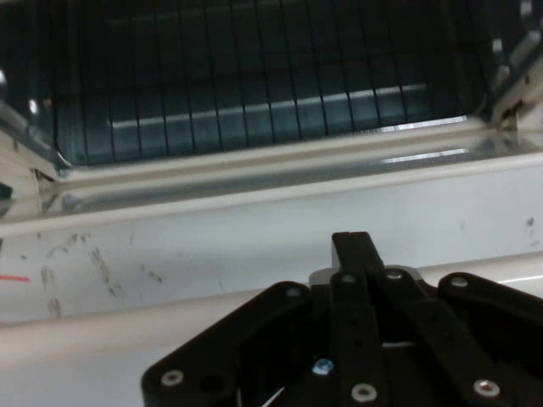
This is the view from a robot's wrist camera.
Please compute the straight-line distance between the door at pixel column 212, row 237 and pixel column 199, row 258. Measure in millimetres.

21 mm

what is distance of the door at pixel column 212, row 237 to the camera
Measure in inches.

18.3 in

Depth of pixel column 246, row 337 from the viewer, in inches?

4.8 in

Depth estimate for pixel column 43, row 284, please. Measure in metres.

0.466 m

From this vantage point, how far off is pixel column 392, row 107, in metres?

0.463 m

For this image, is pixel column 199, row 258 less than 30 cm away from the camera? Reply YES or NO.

NO

